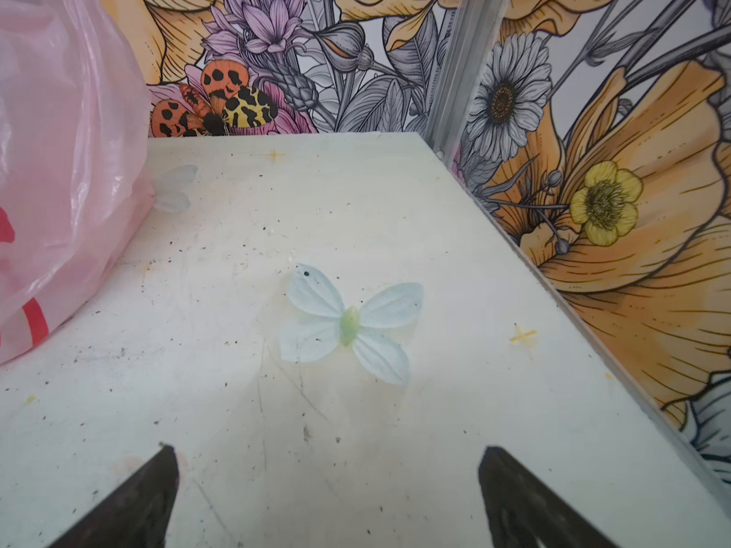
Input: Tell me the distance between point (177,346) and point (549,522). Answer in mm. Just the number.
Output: 196
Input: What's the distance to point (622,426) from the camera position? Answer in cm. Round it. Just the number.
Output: 20
